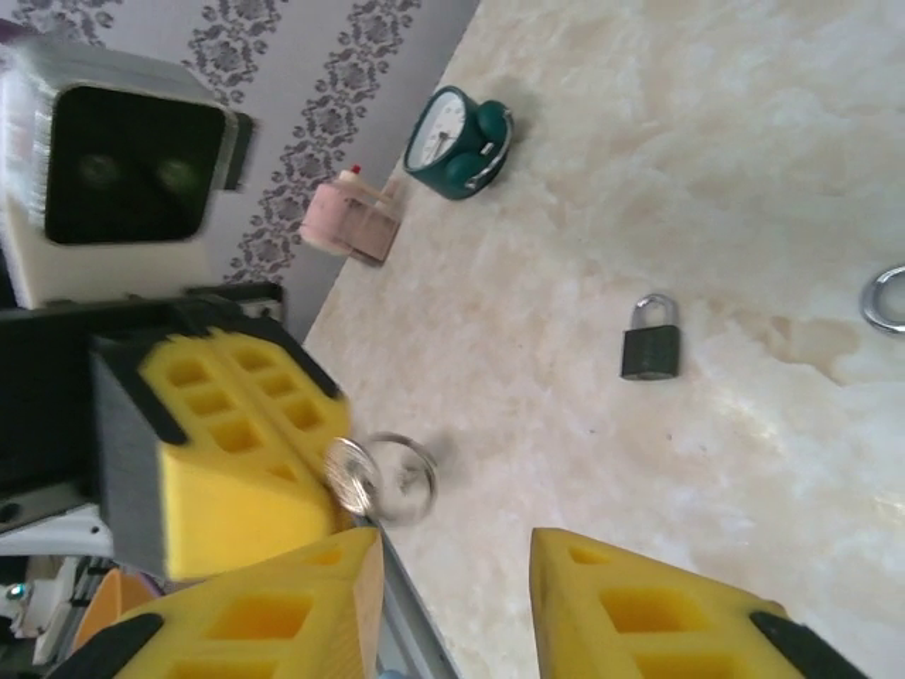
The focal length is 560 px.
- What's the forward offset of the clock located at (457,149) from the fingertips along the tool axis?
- About 41.8cm along the axis.
